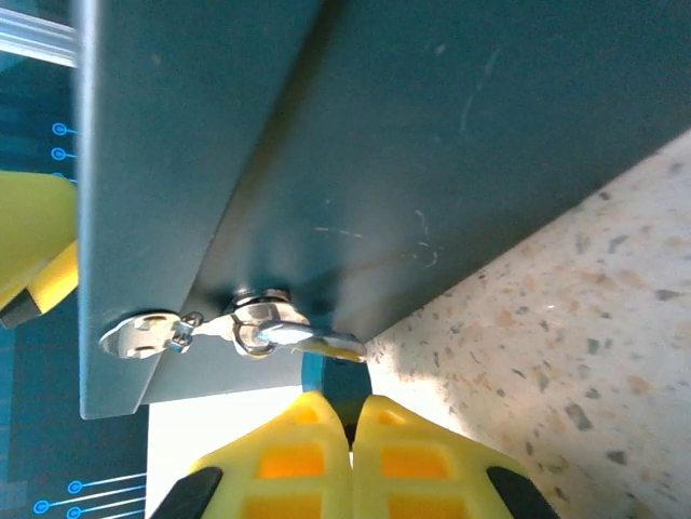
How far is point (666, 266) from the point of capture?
6.2 cm

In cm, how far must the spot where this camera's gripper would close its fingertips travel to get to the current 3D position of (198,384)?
6.0

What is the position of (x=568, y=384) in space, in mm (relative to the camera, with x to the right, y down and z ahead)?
(39, 21, 74)

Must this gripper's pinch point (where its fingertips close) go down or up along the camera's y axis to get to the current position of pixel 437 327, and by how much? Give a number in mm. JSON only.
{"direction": "up", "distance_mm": 19}

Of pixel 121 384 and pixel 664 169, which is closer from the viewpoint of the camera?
pixel 664 169

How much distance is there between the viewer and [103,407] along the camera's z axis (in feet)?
0.373

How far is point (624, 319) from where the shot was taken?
0.067 meters

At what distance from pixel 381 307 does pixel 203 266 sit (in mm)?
48

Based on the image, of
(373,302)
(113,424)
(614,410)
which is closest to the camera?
(614,410)

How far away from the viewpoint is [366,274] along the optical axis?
0.084m

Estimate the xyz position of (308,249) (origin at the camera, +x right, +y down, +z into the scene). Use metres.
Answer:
(-0.006, -0.002, 0.071)

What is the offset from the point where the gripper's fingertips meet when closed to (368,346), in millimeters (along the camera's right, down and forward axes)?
(5, -10, 35)

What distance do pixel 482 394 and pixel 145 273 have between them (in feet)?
0.231

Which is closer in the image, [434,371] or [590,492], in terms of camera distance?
[590,492]

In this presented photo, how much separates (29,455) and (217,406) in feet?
1.677

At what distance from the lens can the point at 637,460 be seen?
6.4 centimetres

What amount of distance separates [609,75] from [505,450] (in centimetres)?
6.9

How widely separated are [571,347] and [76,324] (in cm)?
70.9

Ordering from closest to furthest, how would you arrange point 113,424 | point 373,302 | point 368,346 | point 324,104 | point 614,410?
1. point 324,104
2. point 614,410
3. point 373,302
4. point 368,346
5. point 113,424

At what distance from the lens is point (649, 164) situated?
6.4 centimetres

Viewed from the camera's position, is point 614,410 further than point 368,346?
No

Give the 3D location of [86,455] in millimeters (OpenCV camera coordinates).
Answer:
(-388, 286, 623)

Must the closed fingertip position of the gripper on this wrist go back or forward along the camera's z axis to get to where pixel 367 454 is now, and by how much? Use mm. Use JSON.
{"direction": "back", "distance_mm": 26}

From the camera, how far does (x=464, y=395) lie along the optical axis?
0.094 meters

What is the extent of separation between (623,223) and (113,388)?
113 mm

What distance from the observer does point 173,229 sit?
0.054 metres

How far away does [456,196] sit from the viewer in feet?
0.213
